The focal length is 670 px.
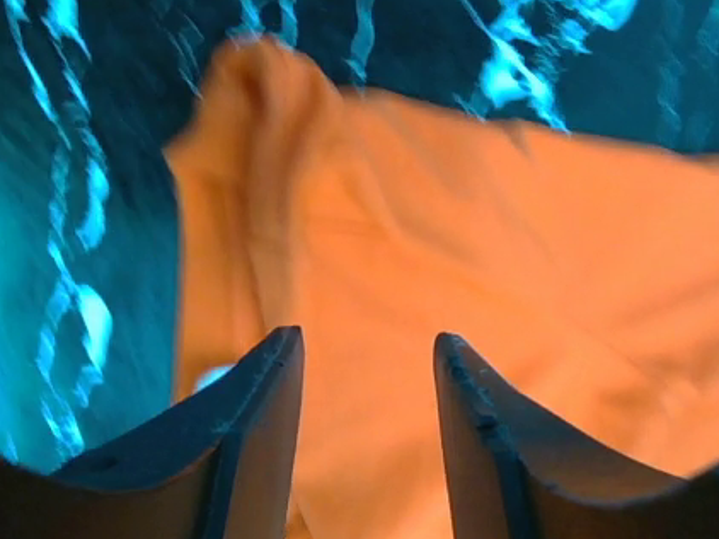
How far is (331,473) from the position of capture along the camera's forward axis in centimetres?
25.9

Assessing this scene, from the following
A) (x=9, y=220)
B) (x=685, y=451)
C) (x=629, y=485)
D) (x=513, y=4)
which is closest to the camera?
(x=629, y=485)

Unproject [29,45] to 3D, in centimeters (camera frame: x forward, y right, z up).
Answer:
(19.8, -9.8, 6.7)

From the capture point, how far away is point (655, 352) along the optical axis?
30.4 cm

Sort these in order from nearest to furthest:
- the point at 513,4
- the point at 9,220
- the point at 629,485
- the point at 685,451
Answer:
the point at 629,485 < the point at 9,220 < the point at 513,4 < the point at 685,451

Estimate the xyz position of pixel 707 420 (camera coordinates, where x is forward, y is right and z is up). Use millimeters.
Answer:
(333, 178, -77)

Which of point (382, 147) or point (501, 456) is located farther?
point (382, 147)

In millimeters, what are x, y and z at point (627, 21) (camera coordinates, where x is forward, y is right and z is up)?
(260, 107, 99)

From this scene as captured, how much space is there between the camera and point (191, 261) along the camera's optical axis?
22.6 centimetres

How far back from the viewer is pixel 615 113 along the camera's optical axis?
0.269 metres

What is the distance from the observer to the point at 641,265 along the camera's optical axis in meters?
0.288

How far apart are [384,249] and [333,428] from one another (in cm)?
7.3

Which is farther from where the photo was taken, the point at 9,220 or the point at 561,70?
the point at 561,70

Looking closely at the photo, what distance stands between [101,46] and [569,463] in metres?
0.187

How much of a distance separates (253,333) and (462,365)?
0.129 meters

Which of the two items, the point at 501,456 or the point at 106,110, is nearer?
the point at 501,456

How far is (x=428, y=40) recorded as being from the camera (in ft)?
0.774

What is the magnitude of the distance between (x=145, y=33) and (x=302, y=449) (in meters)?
0.157

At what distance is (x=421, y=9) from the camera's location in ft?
0.763

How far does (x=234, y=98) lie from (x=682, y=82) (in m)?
0.189

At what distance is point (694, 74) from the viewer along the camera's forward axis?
277 millimetres

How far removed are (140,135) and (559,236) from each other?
0.166 meters

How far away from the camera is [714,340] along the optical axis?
0.318 meters
